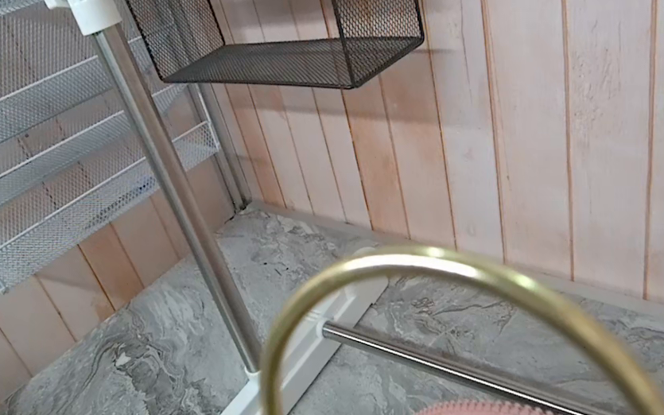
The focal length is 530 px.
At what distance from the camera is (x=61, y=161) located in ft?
2.10

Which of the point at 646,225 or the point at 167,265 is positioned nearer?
the point at 646,225

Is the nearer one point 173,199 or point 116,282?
point 173,199

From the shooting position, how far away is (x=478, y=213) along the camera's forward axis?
2.030ft

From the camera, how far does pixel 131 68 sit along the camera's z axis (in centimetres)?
37.0

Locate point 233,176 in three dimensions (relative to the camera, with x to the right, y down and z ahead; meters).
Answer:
(-0.167, -0.049, 0.895)

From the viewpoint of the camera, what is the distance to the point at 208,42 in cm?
73.3

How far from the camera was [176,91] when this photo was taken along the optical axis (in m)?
0.71

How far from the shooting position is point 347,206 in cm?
77.2

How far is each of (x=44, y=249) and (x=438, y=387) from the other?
1.507ft

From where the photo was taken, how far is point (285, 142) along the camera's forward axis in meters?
0.80

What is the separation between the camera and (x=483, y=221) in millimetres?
617

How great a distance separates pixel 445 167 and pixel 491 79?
0.12m

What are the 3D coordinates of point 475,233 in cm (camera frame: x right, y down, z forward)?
(16.9, 2.8, 63.5)

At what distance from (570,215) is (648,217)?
0.07 meters

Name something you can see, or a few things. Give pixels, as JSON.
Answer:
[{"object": "brass wire hanger hook", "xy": [423, 260]}]

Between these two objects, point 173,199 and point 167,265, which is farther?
point 167,265

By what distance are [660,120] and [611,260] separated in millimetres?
143
